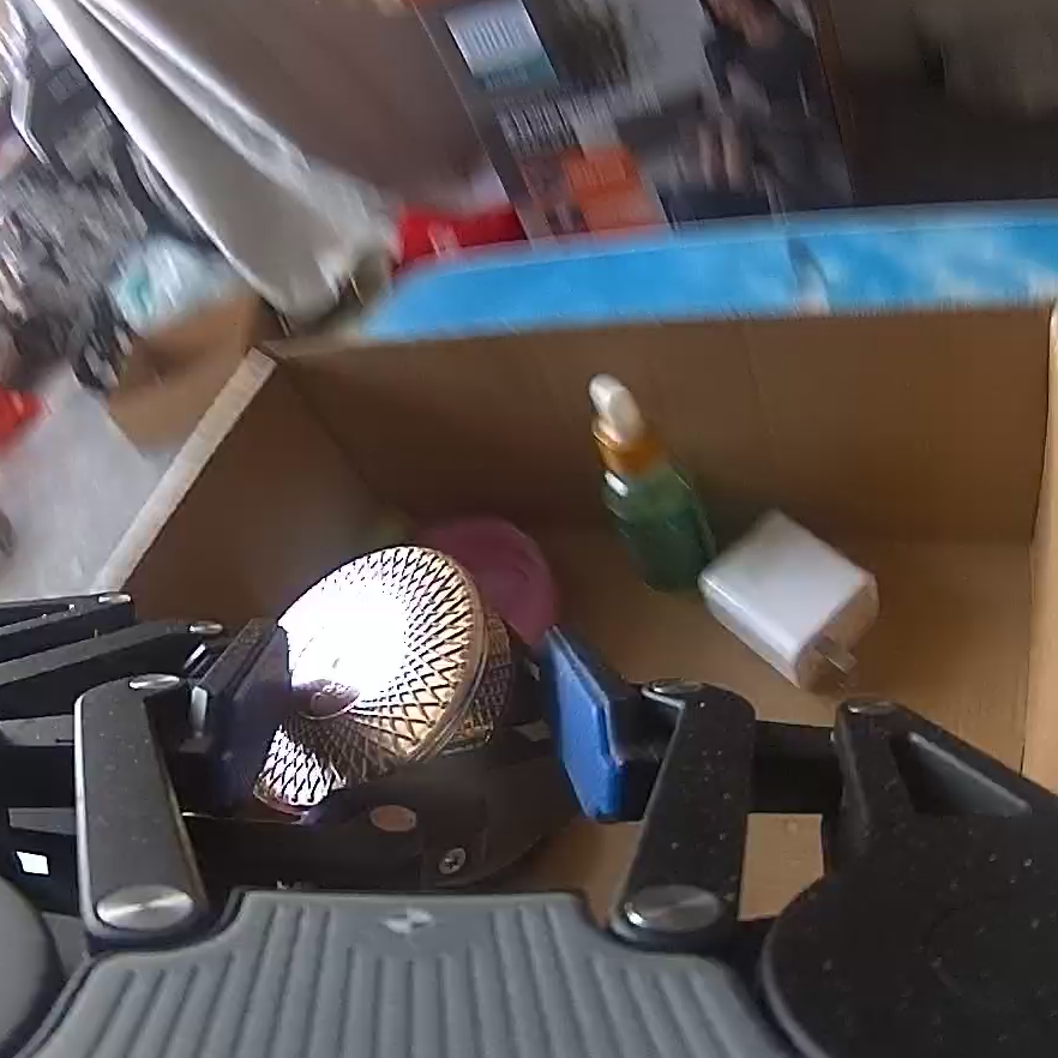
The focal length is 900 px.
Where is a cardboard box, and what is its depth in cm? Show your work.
Position in the image: (173, 392)
Edge pixels: (125, 436), (239, 292)
Apparent size = √((239 − 125)² + (436 − 292)²) = 184 px
Physical size ≈ 34.2 cm
Depth = focal length × physical size / apparent size = 900 × 34.2 / 184 = 167.3 cm
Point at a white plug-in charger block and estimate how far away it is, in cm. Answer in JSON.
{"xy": [780, 588], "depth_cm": 30.1}
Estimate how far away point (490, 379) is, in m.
0.343
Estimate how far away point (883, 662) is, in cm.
29.0
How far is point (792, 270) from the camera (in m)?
0.470
